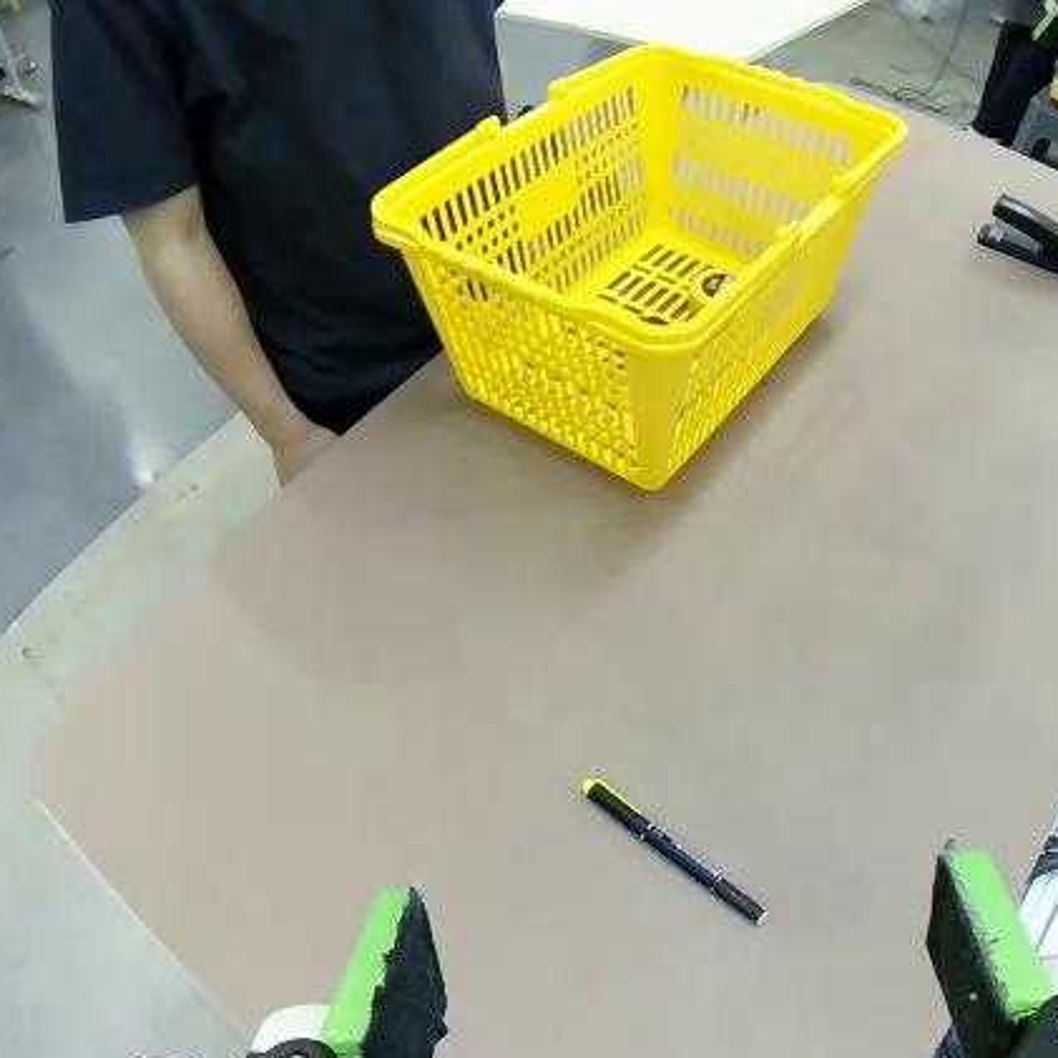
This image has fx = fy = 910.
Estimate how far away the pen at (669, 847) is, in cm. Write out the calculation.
Physical span ~ 13.2 cm
Edge pixels: (586, 782), (759, 919)
Span in pixels = sqrt((759 - 586)**2 + (919 - 782)**2) = 221 px
Depth = focal length * physical span / span in pixels = 910 * 13.2 / 221 = 54.4 cm
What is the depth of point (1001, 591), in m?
0.623
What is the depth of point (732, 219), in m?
0.770
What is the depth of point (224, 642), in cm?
60.3
